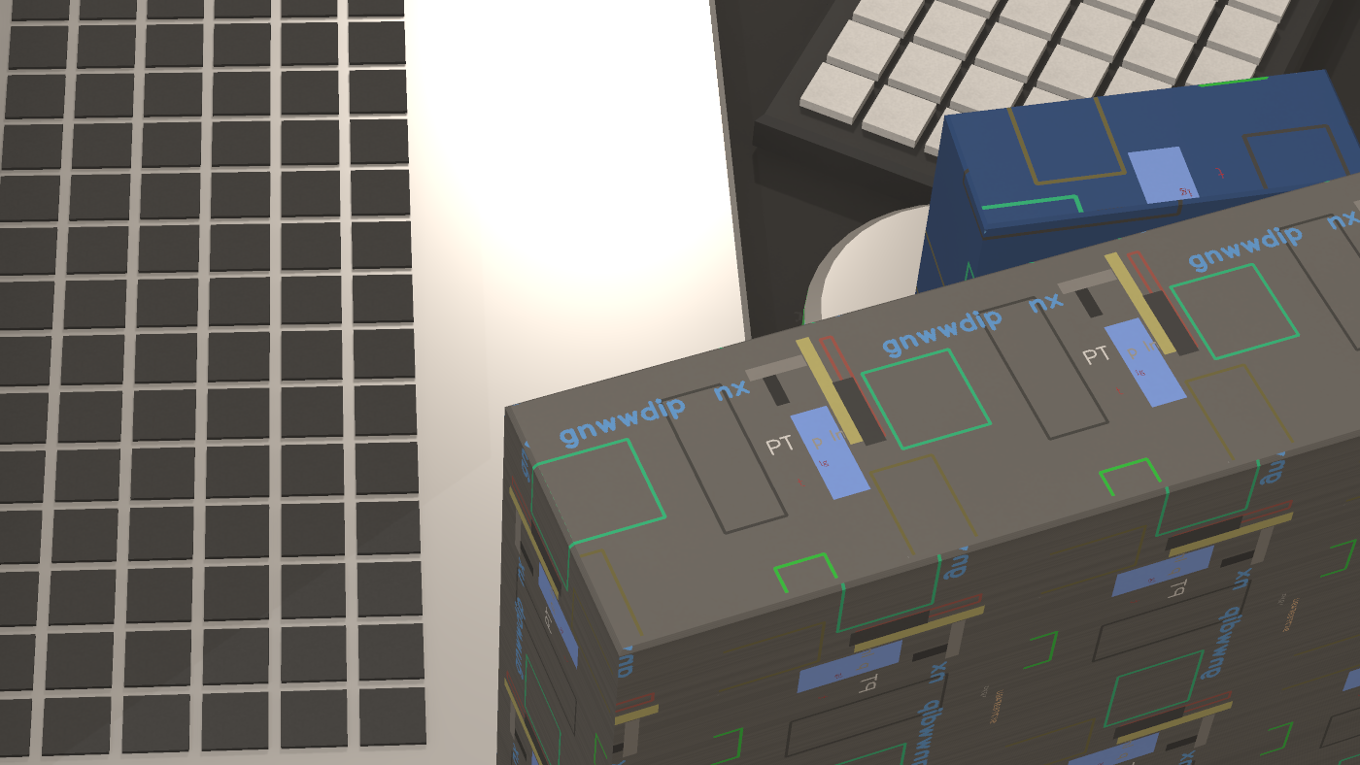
Q1. So how far is pixel (x=223, y=710) from the laptop at (x=318, y=347)?
A1. ~0.116 meters

Q2. So how far is pixel (x=196, y=194) from pixel (x=491, y=734)?
A2. ~0.191 meters

Q3. So how far is pixel (x=214, y=613) from pixel (x=68, y=519)?
A3. ~0.047 meters

Q4. So how far is pixel (x=768, y=200) from pixel (x=1027, y=325)?
A4. ~0.377 meters

Q5. What depth does the camera see the laptop at (x=318, y=347) at?
A5. ~0.915 meters

Q6. What's the z-distance of pixel (x=214, y=613) from the camera?
A6. ~0.860 meters

Q7. Distance of pixel (x=768, y=200) from the lens?
A7. ~0.974 meters

